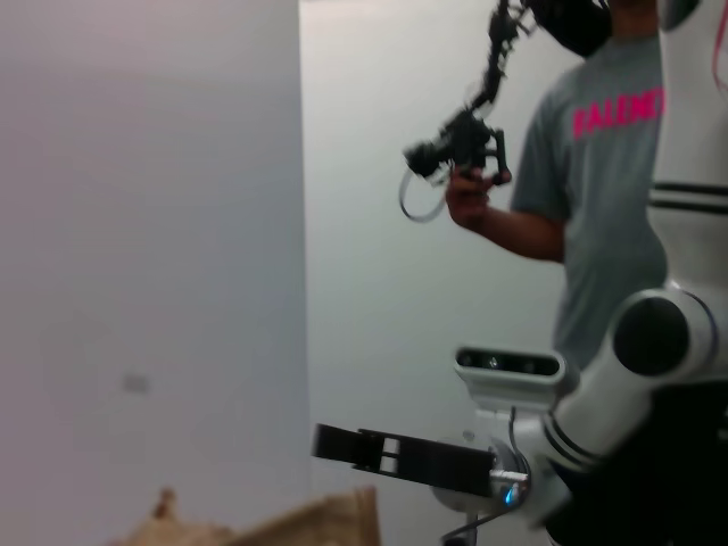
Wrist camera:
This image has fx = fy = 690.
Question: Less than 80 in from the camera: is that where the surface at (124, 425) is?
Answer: yep

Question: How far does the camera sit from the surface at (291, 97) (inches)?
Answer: Looks like 35.9 in.

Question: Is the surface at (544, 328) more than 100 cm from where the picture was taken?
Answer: yep

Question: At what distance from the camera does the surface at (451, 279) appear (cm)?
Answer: Looks like 254.6 cm.

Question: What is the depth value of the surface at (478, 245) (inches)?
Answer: The camera is 101.7 in from the surface at (478, 245).

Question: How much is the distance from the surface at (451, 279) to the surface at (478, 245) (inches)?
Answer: I'd say 6.7 in.

